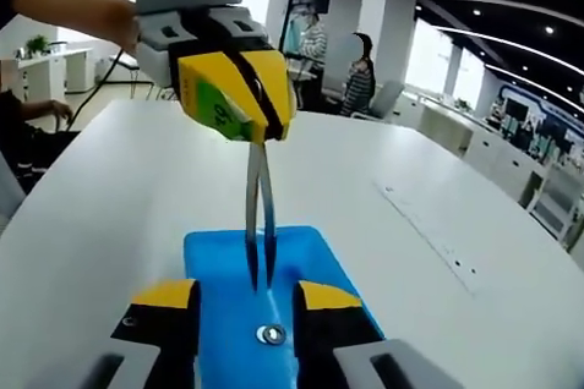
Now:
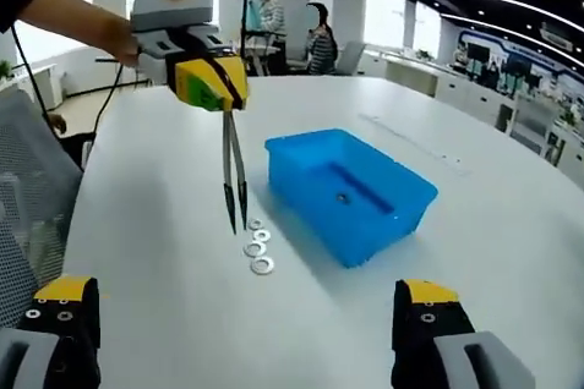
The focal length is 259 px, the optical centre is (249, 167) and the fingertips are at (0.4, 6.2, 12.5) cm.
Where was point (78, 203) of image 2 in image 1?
[6, 233]
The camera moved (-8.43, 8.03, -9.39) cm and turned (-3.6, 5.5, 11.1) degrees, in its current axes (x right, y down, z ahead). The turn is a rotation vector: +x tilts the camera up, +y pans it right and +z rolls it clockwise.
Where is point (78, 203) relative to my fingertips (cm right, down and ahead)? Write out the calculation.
Match in image 1: (6, 233)
Lens distortion: too large to triangulate
Depth ≈ 26.2 cm
Right of the camera ≈ -20.6 cm
Down from the camera ≈ 4.4 cm
Offset = (right, down, depth) - fingertips = (-20.6, 4.4, 26.2) - (0.4, 6.2, 12.5) = (-21.0, -1.8, 13.7) cm
If I closed now, would that point be between the fingertips? no
